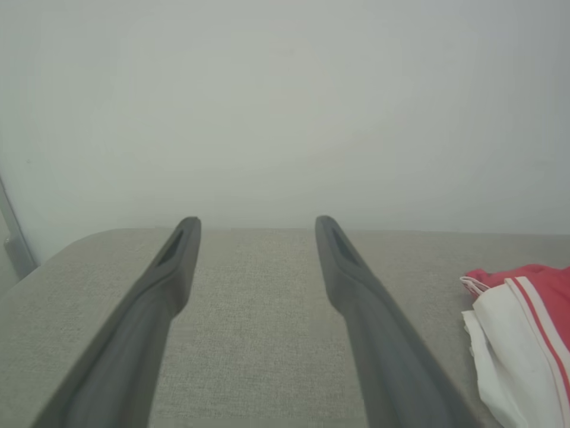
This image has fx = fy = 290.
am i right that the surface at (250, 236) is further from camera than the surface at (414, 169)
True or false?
False
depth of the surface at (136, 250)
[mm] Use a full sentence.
Along the camera's viewing axis, the surface at (136, 250) is 432mm out.
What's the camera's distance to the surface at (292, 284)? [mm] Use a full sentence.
The z-distance from the camera to the surface at (292, 284) is 352mm.
